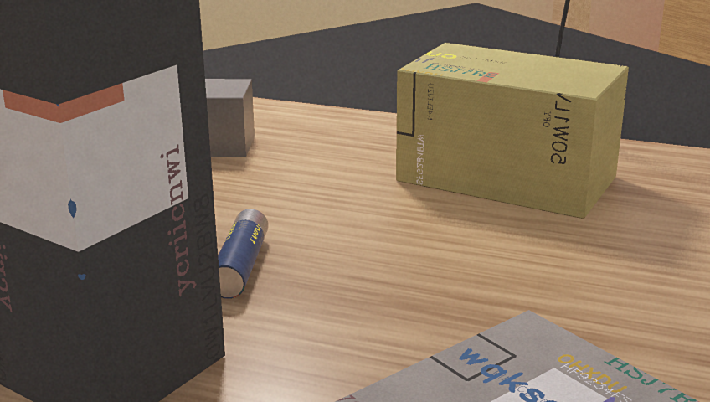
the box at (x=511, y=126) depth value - 54.3 cm.
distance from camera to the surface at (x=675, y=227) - 53.3 cm.
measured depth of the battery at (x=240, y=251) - 47.2 cm.
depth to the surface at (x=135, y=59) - 33.5 cm.
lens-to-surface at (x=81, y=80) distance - 31.7 cm.
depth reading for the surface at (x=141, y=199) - 35.3 cm.
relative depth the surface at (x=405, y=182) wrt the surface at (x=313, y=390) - 19.6 cm.
